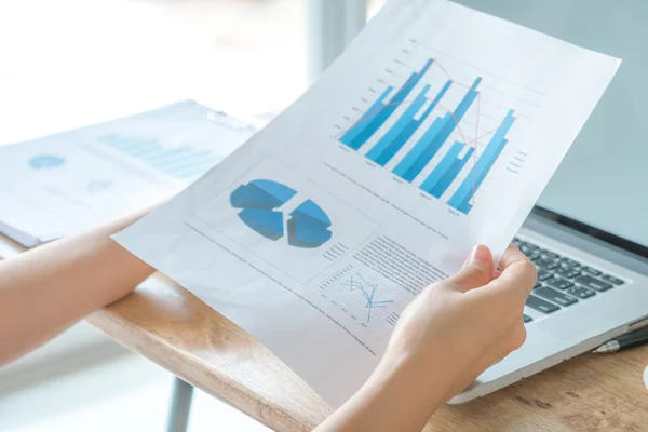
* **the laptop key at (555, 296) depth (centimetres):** 109
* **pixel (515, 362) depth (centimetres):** 99
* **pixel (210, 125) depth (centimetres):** 144
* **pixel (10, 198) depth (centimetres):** 123
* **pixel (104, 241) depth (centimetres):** 110
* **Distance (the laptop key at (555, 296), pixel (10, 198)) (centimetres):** 54
